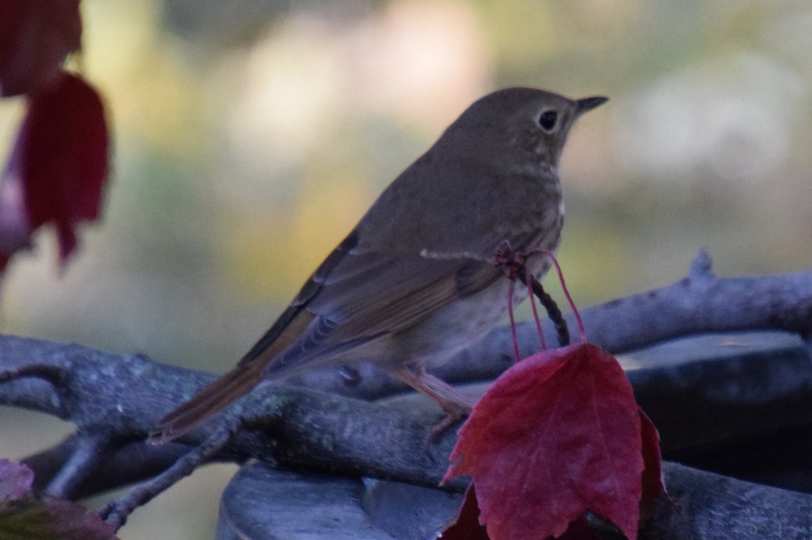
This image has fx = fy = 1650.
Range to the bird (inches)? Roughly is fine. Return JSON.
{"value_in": 18}

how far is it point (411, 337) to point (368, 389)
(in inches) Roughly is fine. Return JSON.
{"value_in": 3}

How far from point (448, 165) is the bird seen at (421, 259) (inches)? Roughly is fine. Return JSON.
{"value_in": 2}

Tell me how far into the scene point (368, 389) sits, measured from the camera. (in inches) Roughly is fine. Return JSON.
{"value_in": 21}

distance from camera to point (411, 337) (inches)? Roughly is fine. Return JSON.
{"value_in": 18}

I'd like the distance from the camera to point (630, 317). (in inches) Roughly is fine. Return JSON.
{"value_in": 19}

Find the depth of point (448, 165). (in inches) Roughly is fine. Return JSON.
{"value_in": 20}

